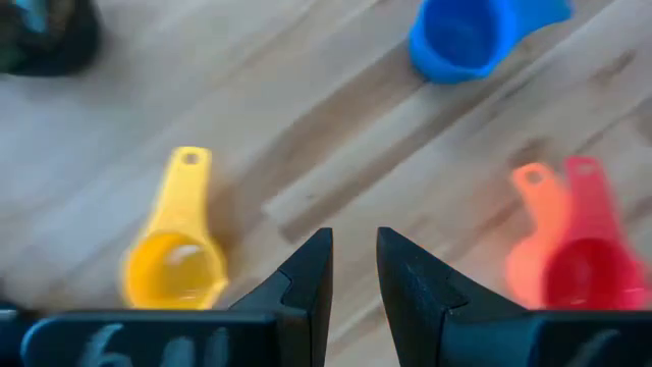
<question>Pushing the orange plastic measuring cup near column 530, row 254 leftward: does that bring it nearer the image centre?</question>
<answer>Yes.</answer>
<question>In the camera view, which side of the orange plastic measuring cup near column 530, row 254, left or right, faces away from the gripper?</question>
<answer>Right.</answer>
